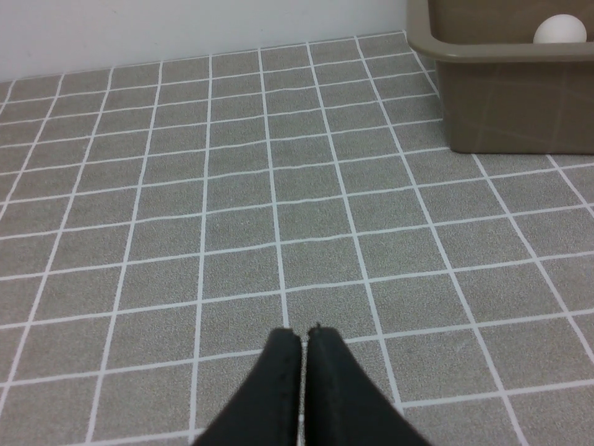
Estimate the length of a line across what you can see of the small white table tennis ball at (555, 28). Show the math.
Physical size ≈ 3.6 cm
Edge pixels: (538, 28), (585, 28)
Size in the image = 585 - 538 = 47 px
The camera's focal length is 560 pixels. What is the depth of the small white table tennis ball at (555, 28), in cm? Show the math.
Distance = focal length × physical size / size in the image = 560 × 3.6 / 47 = 42.9 cm
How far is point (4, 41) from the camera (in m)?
0.529
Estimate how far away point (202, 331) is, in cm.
29.9
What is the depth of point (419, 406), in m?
0.256
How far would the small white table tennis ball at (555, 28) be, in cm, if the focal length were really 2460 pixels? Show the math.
Distance = focal length × physical size / size in the image = 2460 × 3.6 / 47 = 188.4 cm
